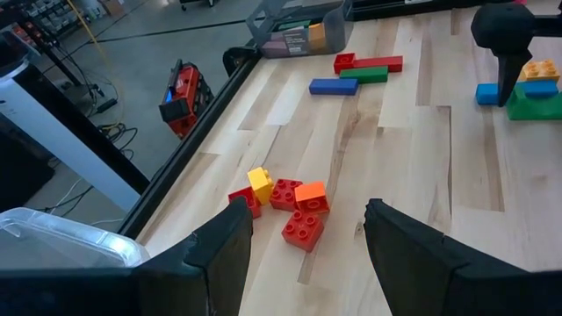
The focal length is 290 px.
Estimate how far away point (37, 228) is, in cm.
21.4
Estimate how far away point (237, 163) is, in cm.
41.4
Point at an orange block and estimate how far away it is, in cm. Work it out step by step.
Location: (311, 198)
Edge pixels: (295, 202), (325, 196)
Apparent span = sqrt((325 - 295)**2 + (202 - 196)**2) = 31 px
Physical span ~ 3.2 cm
Depth = focal length * physical span / apparent span = 290 * 3.2 / 31 = 29.9 cm
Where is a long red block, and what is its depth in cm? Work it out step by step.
Location: (303, 229)
Edge pixels: (288, 222), (319, 237)
Apparent span = sqrt((319 - 288)**2 + (237 - 222)**2) = 34 px
Physical span ~ 3.5 cm
Depth = focal length * physical span / apparent span = 290 * 3.5 / 34 = 29.9 cm
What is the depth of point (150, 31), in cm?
389.7
